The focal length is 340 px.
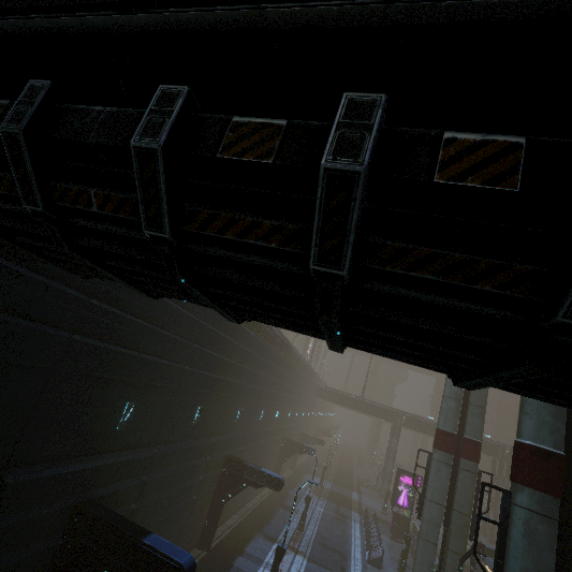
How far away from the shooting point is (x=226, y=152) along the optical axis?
7.36ft

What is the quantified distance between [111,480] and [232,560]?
1288 centimetres

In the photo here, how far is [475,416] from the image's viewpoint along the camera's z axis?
19561 millimetres

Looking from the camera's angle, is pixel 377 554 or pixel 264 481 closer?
pixel 264 481

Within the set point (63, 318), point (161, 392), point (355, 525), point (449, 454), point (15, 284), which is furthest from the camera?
point (355, 525)

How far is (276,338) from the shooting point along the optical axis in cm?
2684

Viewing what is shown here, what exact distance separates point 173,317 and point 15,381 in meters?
5.11

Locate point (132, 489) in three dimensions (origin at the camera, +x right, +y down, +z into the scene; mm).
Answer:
(-5275, 6993, 11457)

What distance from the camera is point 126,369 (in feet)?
31.9

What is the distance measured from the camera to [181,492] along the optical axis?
50.3 feet

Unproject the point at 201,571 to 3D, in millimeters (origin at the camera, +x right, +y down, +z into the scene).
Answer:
(-4249, 14174, 16855)

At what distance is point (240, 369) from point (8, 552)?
41.2 ft

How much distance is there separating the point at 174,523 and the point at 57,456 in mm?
9592

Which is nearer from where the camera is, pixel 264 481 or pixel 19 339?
pixel 19 339

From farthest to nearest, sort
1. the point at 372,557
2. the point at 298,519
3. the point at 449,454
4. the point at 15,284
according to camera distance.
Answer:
1. the point at 298,519
2. the point at 372,557
3. the point at 449,454
4. the point at 15,284

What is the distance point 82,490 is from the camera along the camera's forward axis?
910cm

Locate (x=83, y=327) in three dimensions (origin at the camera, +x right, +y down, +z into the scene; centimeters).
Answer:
(-488, 102, 794)

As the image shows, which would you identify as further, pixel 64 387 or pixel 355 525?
pixel 355 525

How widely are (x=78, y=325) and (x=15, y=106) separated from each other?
21.0 feet

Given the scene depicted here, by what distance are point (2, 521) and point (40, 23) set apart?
370 inches

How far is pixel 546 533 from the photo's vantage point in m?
9.22

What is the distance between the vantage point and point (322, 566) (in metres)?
22.2

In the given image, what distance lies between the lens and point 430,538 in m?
18.1
